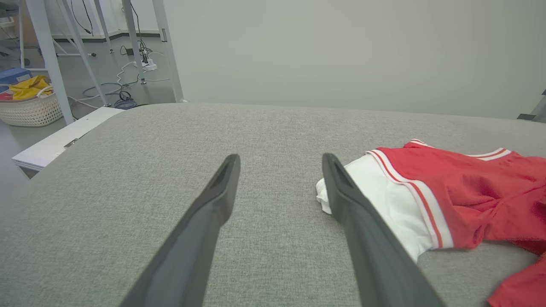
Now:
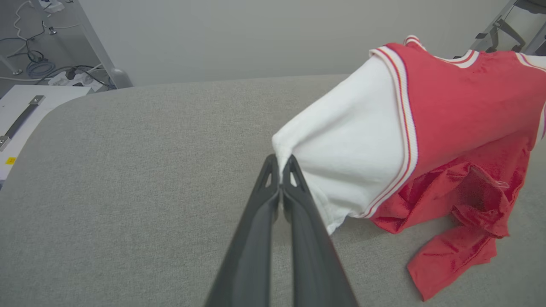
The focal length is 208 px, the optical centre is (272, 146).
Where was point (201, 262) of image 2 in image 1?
[218, 248]
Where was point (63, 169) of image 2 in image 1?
[114, 144]
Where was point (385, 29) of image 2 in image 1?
[438, 80]
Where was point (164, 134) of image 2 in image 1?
[211, 129]
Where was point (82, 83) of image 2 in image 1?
hidden
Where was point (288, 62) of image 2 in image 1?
[336, 107]
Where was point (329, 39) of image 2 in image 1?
[378, 87]
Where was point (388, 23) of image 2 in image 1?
[441, 74]
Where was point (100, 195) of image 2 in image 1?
[137, 166]
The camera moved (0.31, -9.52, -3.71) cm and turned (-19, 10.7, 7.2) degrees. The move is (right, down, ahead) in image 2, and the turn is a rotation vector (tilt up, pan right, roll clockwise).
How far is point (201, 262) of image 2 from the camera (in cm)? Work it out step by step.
Match in image 1: (218, 248)
Lens distortion: small
With the camera's turn undone = (218, 248) rotated by (19, -10.7, -7.2) degrees = (191, 183)
Parallax in y = 183 - 262 = -79 px
Pixels from centre = 183 - 146 = 37 px
Depth = (focal length · move down - pixels from centre · move ahead) / parallax = (208 · (-9.52) - 37 · (-3.71)) / (-79) = (-1980.16 - (-137.27)) / (-79) = -1842.89 / (-79) = 23.3 cm
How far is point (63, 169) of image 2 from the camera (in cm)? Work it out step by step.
Match in image 1: (114, 144)
Lens distortion: too large to triangulate
Depth ≈ 28.1 cm
